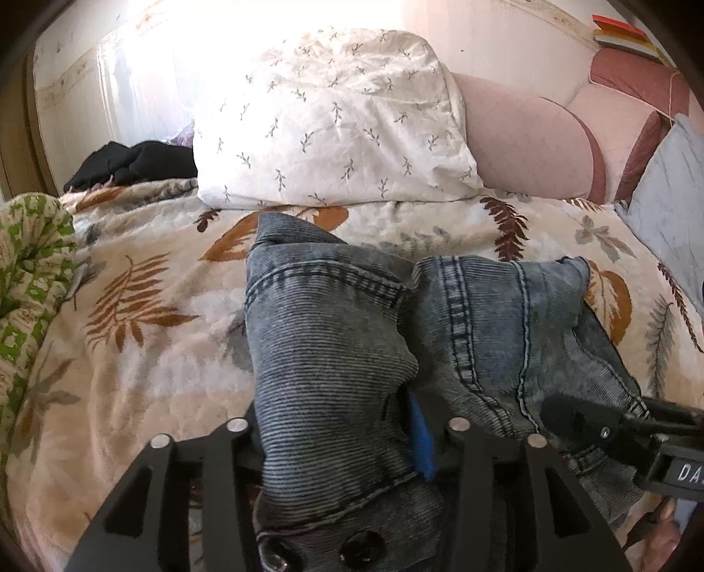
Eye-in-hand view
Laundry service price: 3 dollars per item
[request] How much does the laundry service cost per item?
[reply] 3 dollars
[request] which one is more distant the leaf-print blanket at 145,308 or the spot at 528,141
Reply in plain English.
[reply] The spot at 528,141 is further.
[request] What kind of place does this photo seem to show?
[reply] It seems to show a bed or sofa indoors, next to a wall.
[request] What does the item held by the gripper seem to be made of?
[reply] It seems to be made of denim.
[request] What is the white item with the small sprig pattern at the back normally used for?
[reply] Resting the head on
